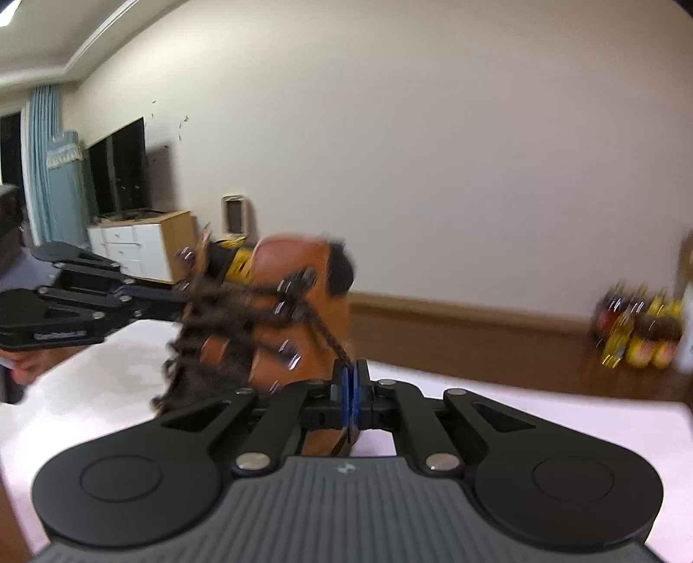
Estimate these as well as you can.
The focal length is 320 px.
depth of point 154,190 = 2.3 m
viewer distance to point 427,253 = 1.7 m
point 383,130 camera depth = 1.5 m
